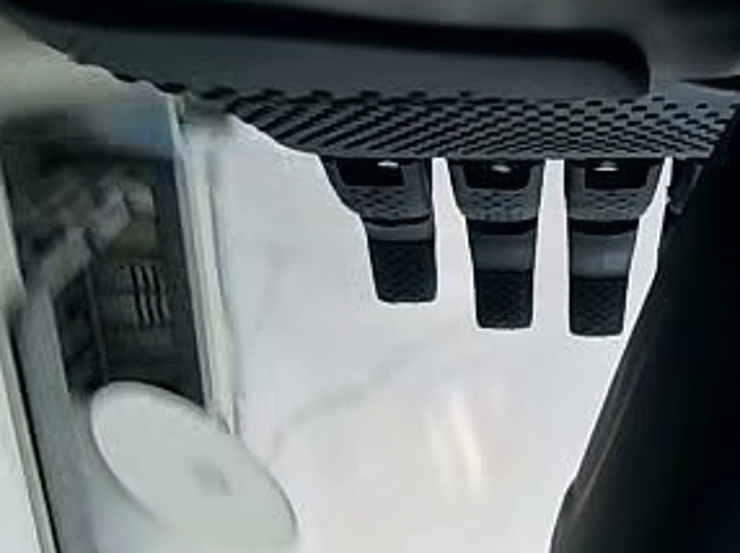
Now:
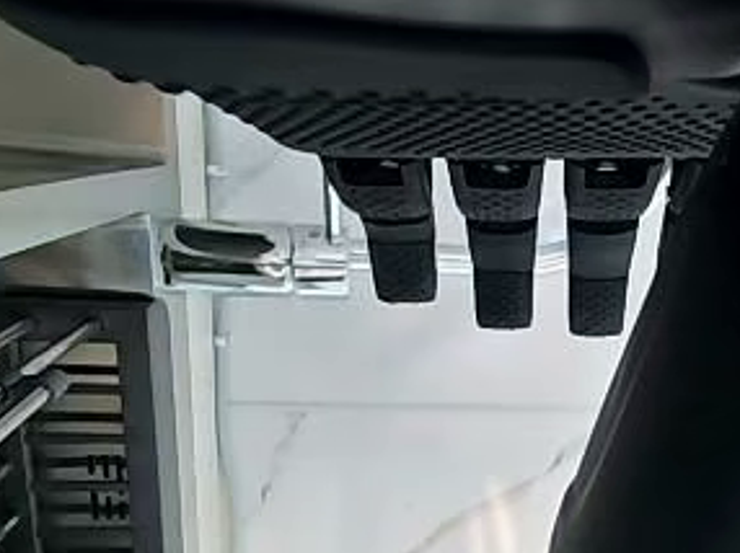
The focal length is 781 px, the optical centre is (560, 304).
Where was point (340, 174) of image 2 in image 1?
on the gripper
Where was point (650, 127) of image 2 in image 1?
on the gripper
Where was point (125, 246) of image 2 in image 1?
hidden
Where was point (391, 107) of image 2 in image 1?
on the gripper
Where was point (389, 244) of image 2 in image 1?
on the gripper
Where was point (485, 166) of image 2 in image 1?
on the gripper
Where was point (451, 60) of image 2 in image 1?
on the gripper
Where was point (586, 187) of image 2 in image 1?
on the gripper
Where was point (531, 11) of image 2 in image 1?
on the gripper
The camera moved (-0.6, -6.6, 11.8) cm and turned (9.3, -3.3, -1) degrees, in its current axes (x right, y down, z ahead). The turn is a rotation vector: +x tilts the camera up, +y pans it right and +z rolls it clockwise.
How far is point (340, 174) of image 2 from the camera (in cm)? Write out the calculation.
Same point in image 1: it moves with the camera, so can't triangulate
Estimated depth ≈ 12.2 cm
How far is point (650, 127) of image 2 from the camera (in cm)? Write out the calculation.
Same point in image 1: it moves with the camera, so can't triangulate
Estimated depth ≈ 9.3 cm
